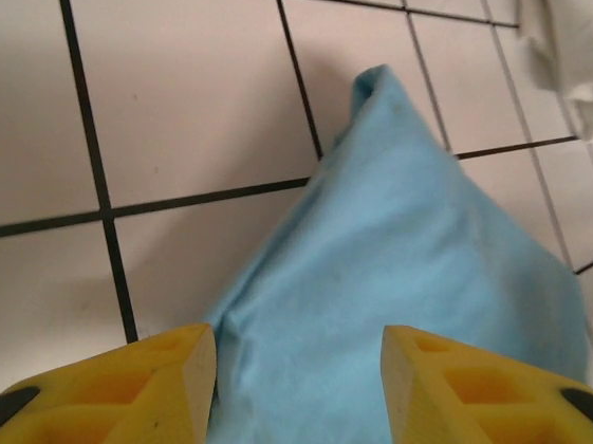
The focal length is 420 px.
| gripper-frame offset to the white shirt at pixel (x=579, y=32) | 21 centimetres to the right; 4 centimetres up; 26 centimetres forward |
